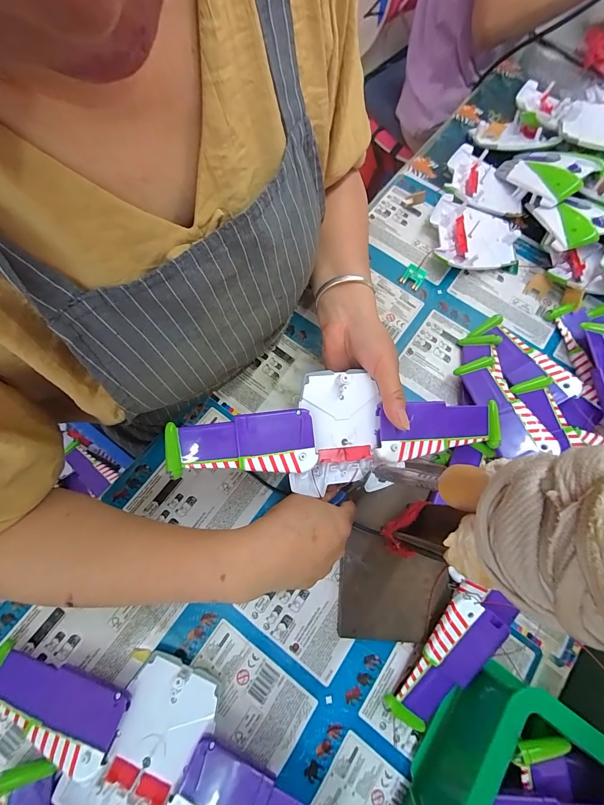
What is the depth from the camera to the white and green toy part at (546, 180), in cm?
42.9
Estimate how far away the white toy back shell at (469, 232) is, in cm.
42.7
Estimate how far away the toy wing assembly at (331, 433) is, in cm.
29.8
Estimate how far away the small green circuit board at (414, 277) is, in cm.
42.0
